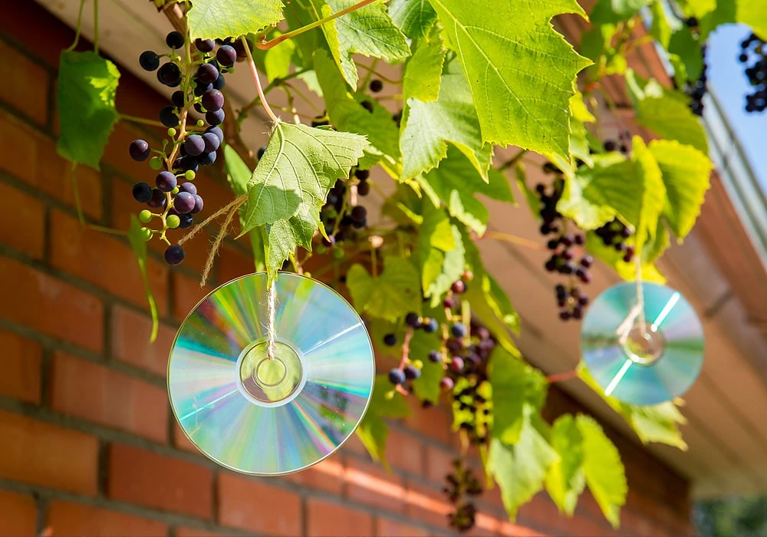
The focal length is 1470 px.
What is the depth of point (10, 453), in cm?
104.6
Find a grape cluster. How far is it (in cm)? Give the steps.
Location: (182, 135)
Edges: (166, 259), (200, 41)
Size in pixels = √((200 − 166)² + (259 − 41)²) = 221 px
Physical size ≈ 12.7 cm
Distance from the camera = focal length × physical size / size in pixels = 1470 × 12.7 / 221 = 84.5 cm
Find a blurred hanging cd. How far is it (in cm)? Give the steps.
Location: (264, 388)
Edges: (176, 416), (366, 333)
Size in pixels = √((366 − 176)² + (416 − 333)²) = 207 px
Physical size ≈ 11.8 cm
Distance from the camera = focal length × physical size / size in pixels = 1470 × 11.8 / 207 = 83.8 cm
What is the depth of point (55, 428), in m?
1.10
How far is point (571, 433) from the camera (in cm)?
142.6
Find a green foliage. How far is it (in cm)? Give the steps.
Location: (85, 106)
Edges: (83, 163), (87, 51)
Size in pixels = √((87 − 83)² + (163 − 51)²) = 112 px
Physical size ≈ 7.6 cm
Distance from the camera = focal length × physical size / size in pixels = 1470 × 7.6 / 112 = 99.8 cm
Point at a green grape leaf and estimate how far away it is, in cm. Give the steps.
Location: (241, 189)
Edges: (227, 144), (262, 271)
Size in pixels = √((262 − 227)² + (271 − 144)²) = 132 px
Physical size ≈ 8.8 cm
Distance from the camera = focal length × physical size / size in pixels = 1470 × 8.8 / 132 = 98.0 cm
